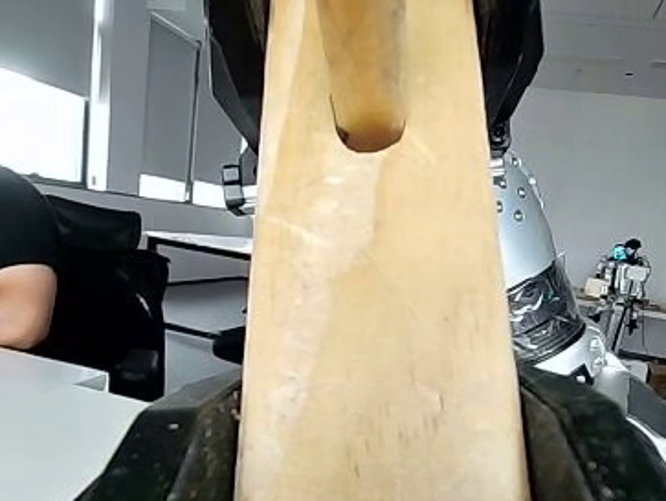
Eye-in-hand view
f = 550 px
1. Give me the depth of the spot at pixel (472, 149).
[a] 16.5 centimetres
[b] 8.1 centimetres
[b]
2. How far is the spot at pixel (272, 292) from me, looking through this camera?
[a] 15.0 centimetres
[b] 30.0 centimetres
[c] 59.8 centimetres
[d] 7.5 centimetres
[d]
3. Could you work out the distance between the spot at pixel (338, 459) and the spot at pixel (472, 149)?
[a] 7.3 centimetres
[b] 11.3 centimetres
[c] 4.7 centimetres
[d] 17.6 centimetres
[c]
4. Find out if the spot at pixel (338, 35) is farther than 3.8 centimetres from the camera
[a] Yes
[b] No
[a]
